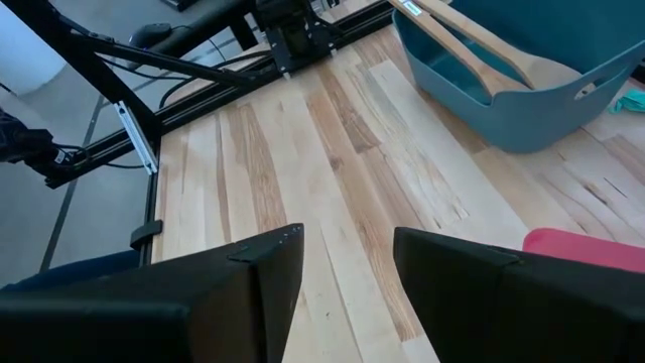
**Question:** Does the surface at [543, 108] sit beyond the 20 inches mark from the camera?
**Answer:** No

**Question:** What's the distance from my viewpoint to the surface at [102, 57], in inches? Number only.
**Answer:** 23.1

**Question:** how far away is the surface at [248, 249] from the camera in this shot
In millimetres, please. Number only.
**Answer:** 71

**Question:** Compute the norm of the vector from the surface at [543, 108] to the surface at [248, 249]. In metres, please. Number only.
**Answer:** 0.365

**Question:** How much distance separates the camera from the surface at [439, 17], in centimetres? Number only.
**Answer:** 45.8

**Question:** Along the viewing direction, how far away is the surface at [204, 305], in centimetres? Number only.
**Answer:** 4.2

